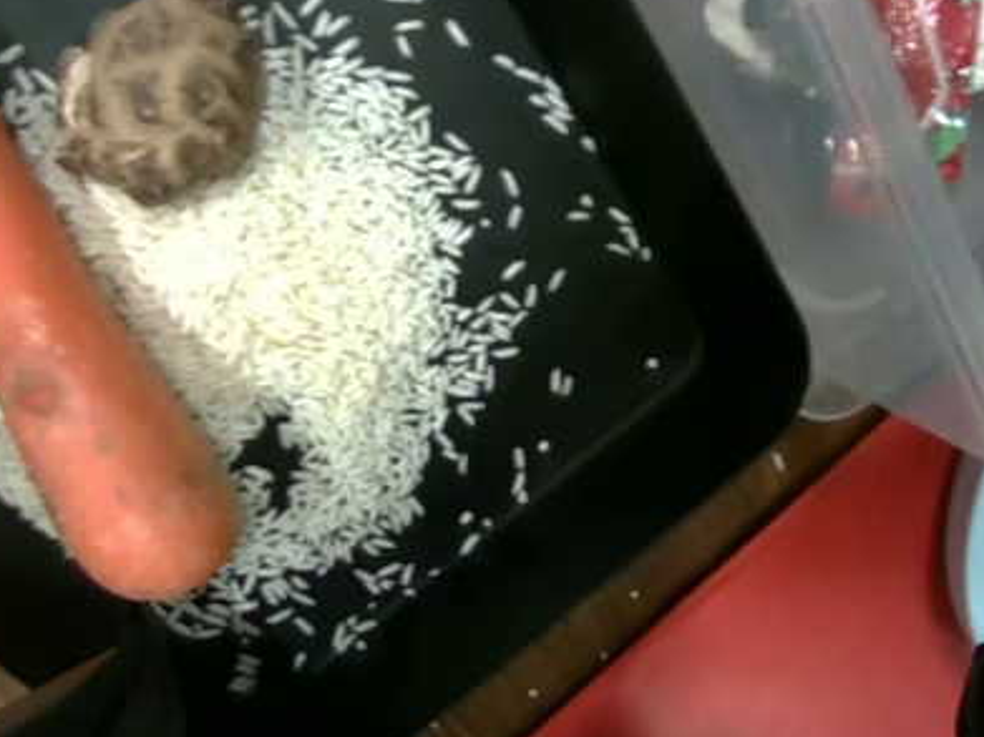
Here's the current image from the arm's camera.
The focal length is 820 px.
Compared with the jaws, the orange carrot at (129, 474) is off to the left.
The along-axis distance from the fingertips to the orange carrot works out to 7.1 cm.
